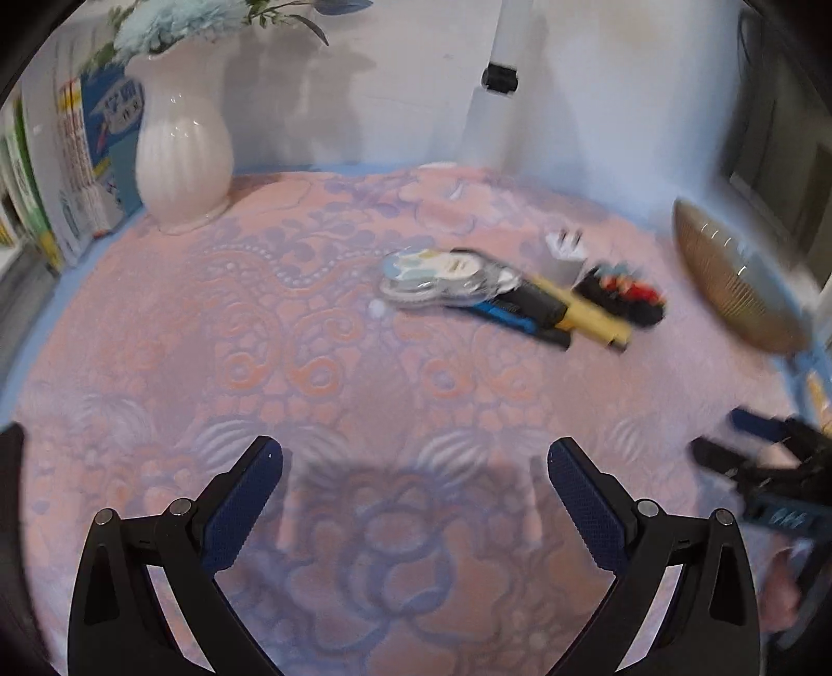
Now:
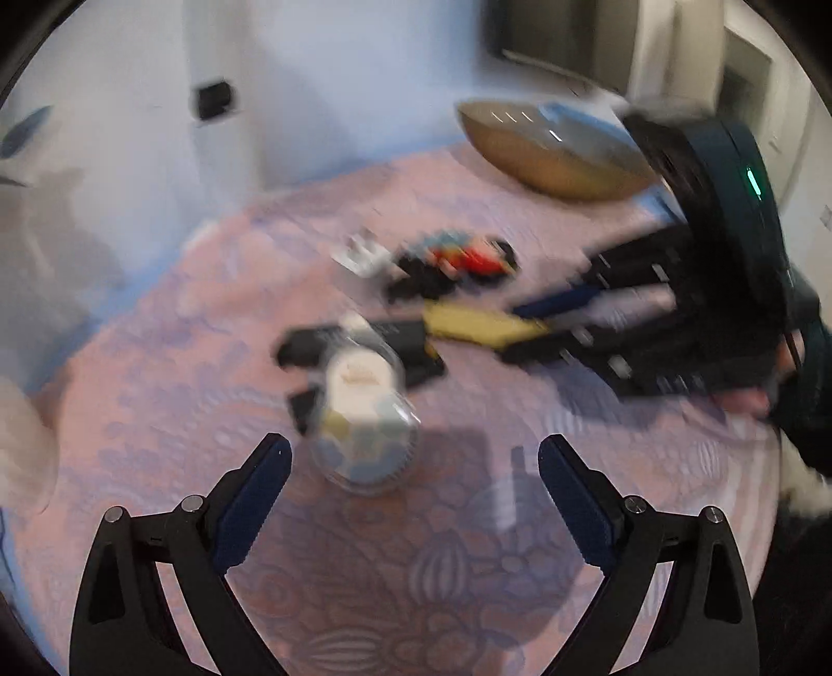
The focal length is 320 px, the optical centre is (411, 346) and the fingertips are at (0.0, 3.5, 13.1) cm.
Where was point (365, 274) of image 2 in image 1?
[559, 259]
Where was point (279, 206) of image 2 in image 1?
[509, 183]
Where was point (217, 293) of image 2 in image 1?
[435, 199]
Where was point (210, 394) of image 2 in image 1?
[388, 249]
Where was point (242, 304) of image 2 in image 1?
[449, 217]
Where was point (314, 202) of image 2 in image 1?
[537, 198]
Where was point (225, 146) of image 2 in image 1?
[491, 119]
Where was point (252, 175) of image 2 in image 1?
[502, 150]
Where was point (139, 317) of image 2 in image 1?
[362, 181]
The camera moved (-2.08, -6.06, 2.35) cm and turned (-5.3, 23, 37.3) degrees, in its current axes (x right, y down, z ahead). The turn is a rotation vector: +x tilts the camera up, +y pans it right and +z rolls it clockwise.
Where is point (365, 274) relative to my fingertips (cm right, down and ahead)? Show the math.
In image 1: (559, 259)
Lens distortion: too large to triangulate
Depth by eye ≈ 17.3 cm
Right of the camera ≈ -2.6 cm
Down from the camera ≈ -4.0 cm
Offset = (right, down, depth) − fingertips = (-2.6, -4.0, 17.3) − (0.0, 3.5, 13.1) = (-2.6, -7.5, 4.2) cm
Between the fingers? no
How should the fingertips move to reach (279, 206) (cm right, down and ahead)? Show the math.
In image 1: (509, 183)
Lens distortion: too large to triangulate
Depth by eye ≈ 23.1 cm
Right of the camera ≈ -11.0 cm
Down from the camera ≈ -11.6 cm
Offset = (right, down, depth) − fingertips = (-11.0, -11.6, 23.1) − (0.0, 3.5, 13.1) = (-11.0, -15.1, 10.0) cm
Between the fingers? no
